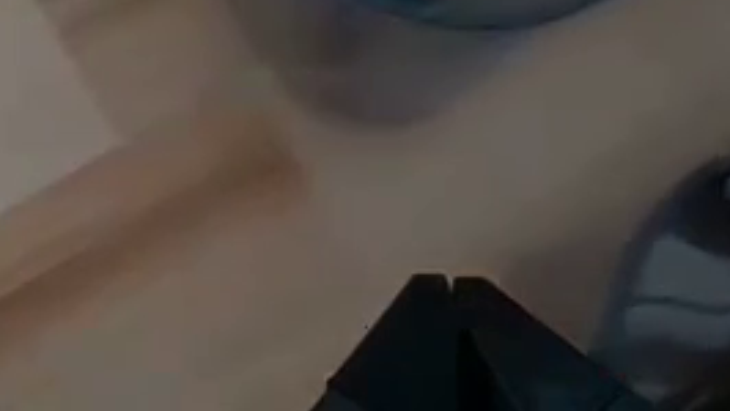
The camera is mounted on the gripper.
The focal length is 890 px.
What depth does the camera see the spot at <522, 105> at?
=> 0.176 m
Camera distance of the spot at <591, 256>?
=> 0.174 m
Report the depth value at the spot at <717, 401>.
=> 0.164 m
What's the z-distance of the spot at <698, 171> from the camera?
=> 0.179 m
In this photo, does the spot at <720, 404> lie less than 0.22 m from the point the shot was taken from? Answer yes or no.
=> Yes
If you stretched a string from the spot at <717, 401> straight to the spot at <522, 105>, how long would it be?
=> 0.067 m
